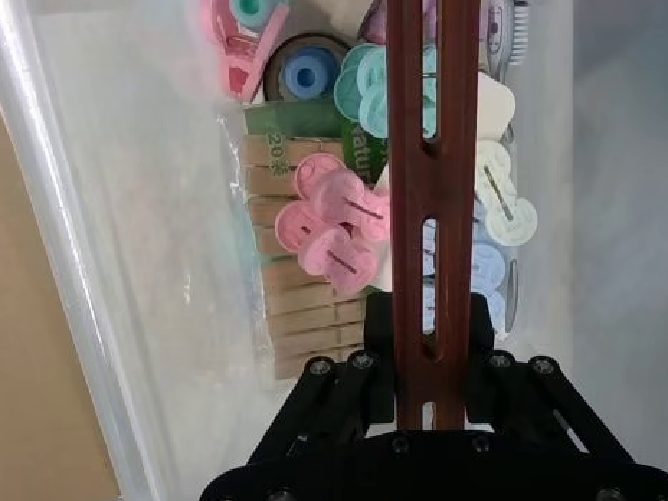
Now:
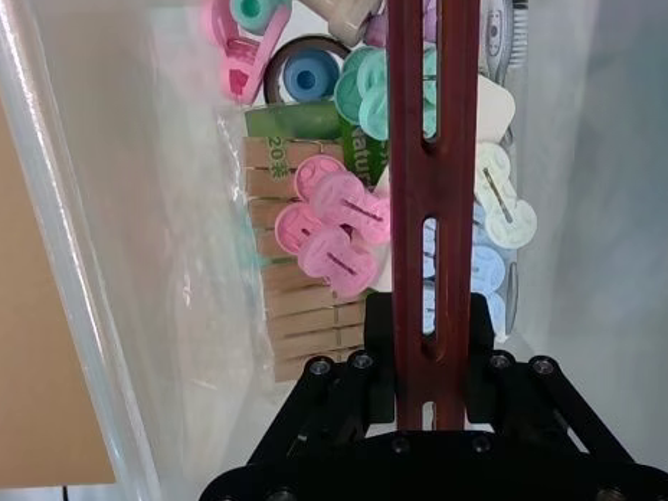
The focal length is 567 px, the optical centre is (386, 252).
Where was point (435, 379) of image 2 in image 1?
moved
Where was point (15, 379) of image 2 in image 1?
out of view
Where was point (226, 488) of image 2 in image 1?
on the gripper
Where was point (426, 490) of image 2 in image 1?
on the gripper
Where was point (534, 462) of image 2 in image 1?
on the gripper
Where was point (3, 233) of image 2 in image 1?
out of view
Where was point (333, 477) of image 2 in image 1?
on the gripper
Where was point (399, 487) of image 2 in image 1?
on the gripper
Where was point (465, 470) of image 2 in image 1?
on the gripper
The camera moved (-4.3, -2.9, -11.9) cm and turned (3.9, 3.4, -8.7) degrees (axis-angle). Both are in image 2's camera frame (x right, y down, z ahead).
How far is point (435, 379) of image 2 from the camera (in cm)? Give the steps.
In image 1: it moved, so can't triangulate
Depth ≈ 15.7 cm
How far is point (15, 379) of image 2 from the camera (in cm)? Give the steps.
In image 1: out of view, so can't triangulate
Depth ≈ 47.2 cm
